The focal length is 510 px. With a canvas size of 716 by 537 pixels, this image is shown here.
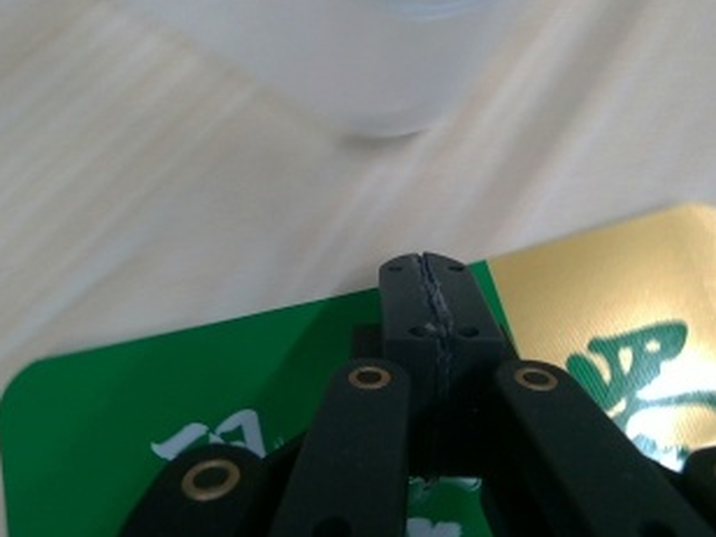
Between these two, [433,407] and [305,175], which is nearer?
[433,407]

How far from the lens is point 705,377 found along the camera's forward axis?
112mm

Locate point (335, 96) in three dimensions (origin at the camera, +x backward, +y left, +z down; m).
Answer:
(-0.132, 0.006, -0.045)

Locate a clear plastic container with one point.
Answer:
(396, 56)

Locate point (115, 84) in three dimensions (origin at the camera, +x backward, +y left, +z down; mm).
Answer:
(-132, 63, -48)

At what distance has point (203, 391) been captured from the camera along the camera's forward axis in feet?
0.361

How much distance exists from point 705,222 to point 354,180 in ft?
0.293

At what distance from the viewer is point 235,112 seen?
131 millimetres

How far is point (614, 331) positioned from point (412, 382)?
0.064m

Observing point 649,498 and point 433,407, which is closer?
point 649,498

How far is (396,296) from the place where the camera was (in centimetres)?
8.7

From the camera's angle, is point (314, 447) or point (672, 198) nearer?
point (314, 447)

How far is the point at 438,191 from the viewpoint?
0.125m

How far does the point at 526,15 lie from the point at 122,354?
5.48 inches

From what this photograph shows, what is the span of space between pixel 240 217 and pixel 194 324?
0.090ft

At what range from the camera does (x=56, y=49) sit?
0.135 meters

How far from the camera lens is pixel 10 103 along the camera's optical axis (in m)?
0.130

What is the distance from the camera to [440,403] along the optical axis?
7.7cm
